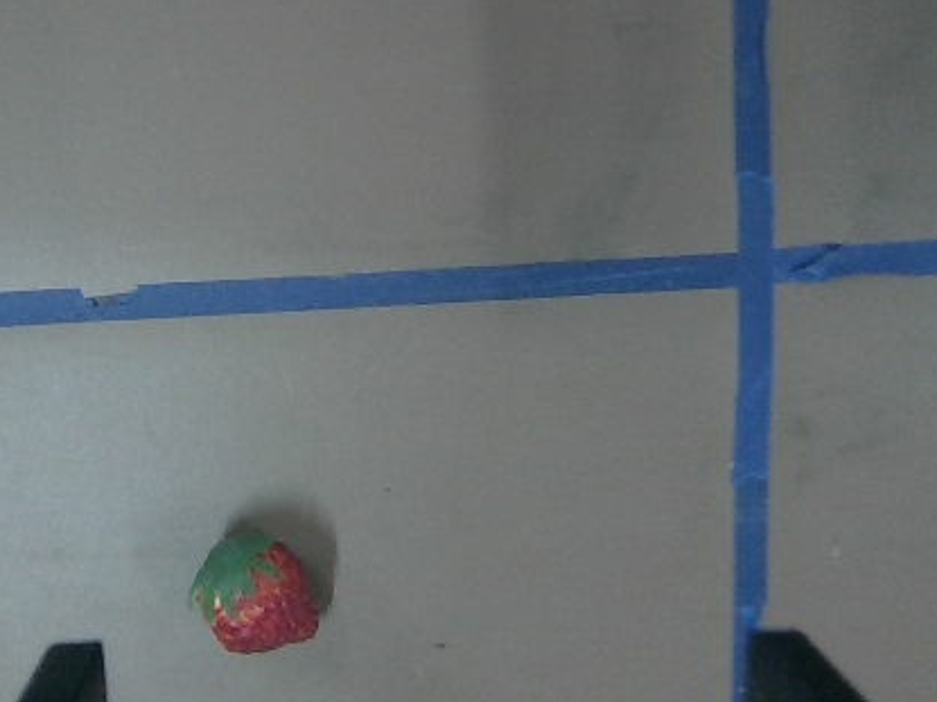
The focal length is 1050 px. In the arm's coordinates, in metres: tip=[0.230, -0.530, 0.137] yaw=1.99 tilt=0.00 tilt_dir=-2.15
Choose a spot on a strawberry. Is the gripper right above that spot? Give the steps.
Strawberry: pixel (254, 594)
Where the gripper would land: (388, 434)
Gap right in the picture ≈ -0.037 m
Gap up in the picture ≈ -0.037 m
Picture right, in the arm's axes = (cos(yaw), sin(yaw)) = (cos(1.99), sin(1.99)) = (-0.407, 0.913)
Picture up, in the arm's axes = (-sin(yaw), cos(yaw)) = (-0.913, -0.407)
Move = gap right × picture right + gap up × picture up = -0.037 × (-0.407, 0.913) + (-0.037) × (-0.913, -0.407) = (0.049, -0.019) m
Goal = tip + move = (0.230, -0.530) + (0.049, -0.019) = (0.279, -0.549) m
Distance to move = √(0.049² + (-0.019)²) = 0.053 m
Lined up (within 0.02 m)? 0.053 ≥ 0.02, so no
